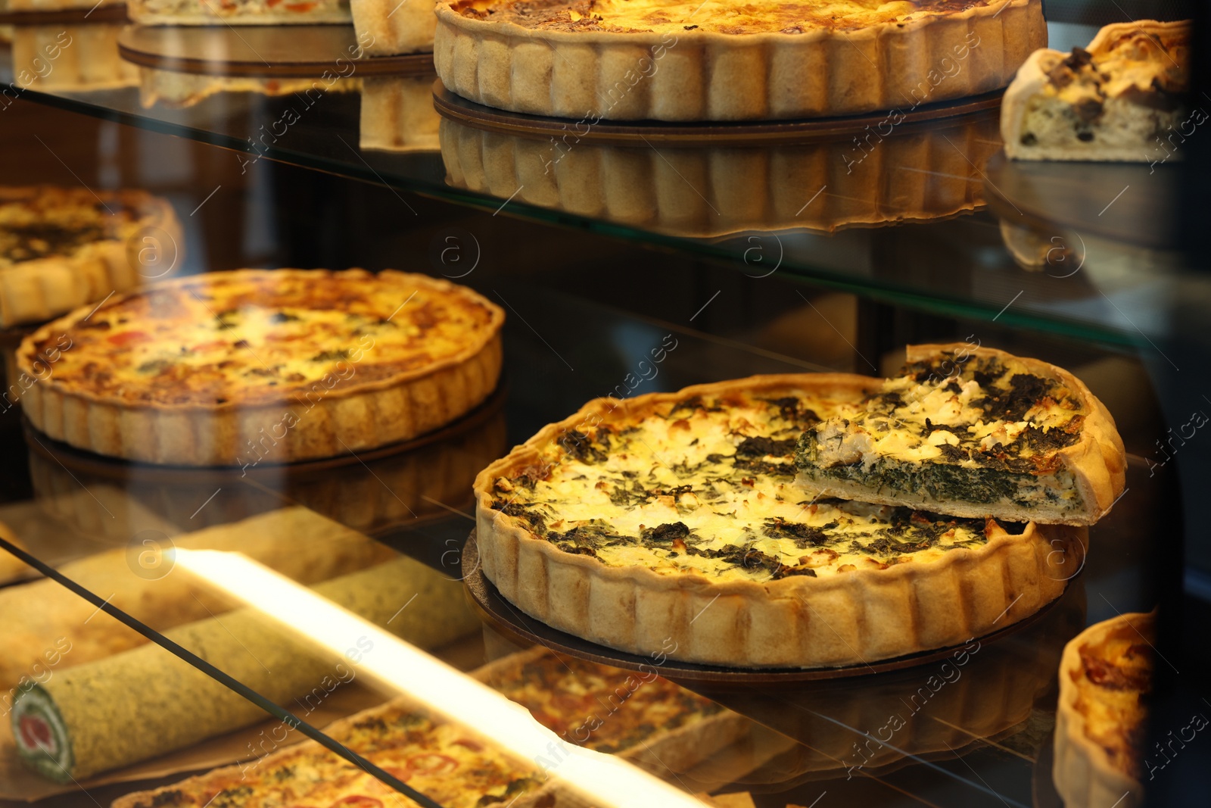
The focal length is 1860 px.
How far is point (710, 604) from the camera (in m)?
0.819
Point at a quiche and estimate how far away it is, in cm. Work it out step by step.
Location: (742, 538)
Endpoints: (475, 490), (1061, 587)
Size in the image = √((1061 - 475)² + (587 - 490)²) = 594 px
Real size ≈ 27.7 cm
Depth = focal length · real size / size in the image = 1860 · 27.7 / 594 = 86.7 cm
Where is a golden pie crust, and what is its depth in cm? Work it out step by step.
Location: (766, 606)
Endpoints: (480, 553), (1056, 596)
Size in the image = √((1056 - 480)² + (596 - 553)²) = 578 px
Real size ≈ 25.8 cm
Depth = focal length · real size / size in the image = 1860 · 25.8 / 578 = 83.0 cm
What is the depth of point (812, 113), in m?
0.819
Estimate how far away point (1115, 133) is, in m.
0.726
